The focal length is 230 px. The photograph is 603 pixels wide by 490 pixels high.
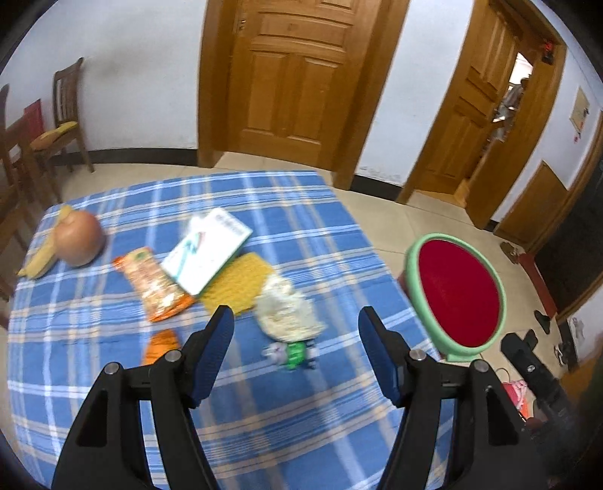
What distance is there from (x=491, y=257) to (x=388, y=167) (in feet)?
3.59

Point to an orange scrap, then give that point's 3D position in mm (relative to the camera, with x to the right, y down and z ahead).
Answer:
(162,344), at (-115, 80, 160)

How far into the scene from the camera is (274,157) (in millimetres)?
1509

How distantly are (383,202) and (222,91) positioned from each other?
123.3cm

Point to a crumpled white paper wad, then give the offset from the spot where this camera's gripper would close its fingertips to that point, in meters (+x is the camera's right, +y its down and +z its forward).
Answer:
(288, 309), offset (-0.008, 0.015, 0.057)

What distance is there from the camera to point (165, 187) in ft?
1.05

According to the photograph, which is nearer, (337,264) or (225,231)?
(225,231)

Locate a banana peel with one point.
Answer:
(40,258)

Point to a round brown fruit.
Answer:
[78,241]

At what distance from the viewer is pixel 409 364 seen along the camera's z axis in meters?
0.07

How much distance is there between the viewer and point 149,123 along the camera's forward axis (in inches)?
42.02

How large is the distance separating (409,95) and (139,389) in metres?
1.39

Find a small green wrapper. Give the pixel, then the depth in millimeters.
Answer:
(295,352), 186 millimeters

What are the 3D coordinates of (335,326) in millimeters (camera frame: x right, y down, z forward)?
(39, 79, 229)

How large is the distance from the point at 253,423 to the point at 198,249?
16.8cm

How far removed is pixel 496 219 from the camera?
1.48 meters

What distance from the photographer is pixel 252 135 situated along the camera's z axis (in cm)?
139.4

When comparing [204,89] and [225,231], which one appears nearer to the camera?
[225,231]

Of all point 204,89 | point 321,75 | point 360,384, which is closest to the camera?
point 360,384

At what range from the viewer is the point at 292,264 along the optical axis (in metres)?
0.27

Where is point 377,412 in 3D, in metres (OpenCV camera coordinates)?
(0.075, 0.155, 0.172)

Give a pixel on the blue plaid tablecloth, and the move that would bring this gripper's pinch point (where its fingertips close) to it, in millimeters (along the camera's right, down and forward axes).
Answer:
[302, 415], offset (3, 108, 33)

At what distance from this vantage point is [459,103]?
1.09 m
